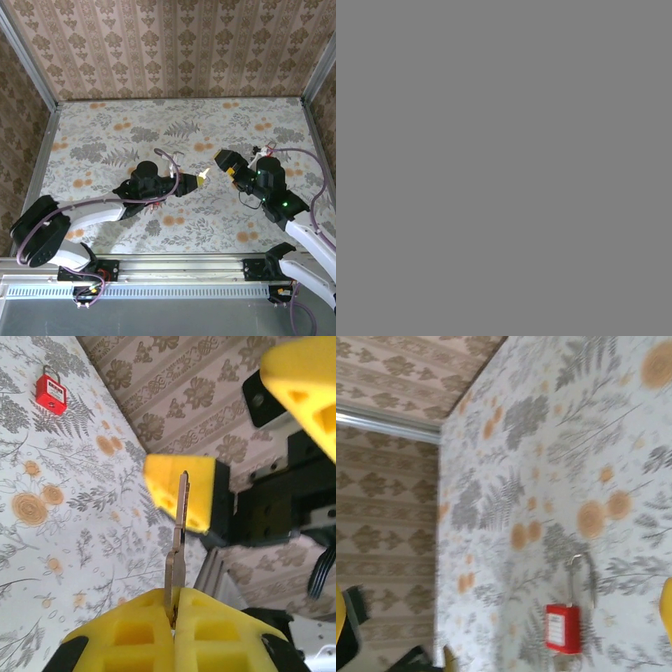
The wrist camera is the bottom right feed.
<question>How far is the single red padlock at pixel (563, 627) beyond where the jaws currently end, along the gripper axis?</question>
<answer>approx. 0.169 meters</answer>
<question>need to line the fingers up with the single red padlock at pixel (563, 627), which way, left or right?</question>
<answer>right</answer>
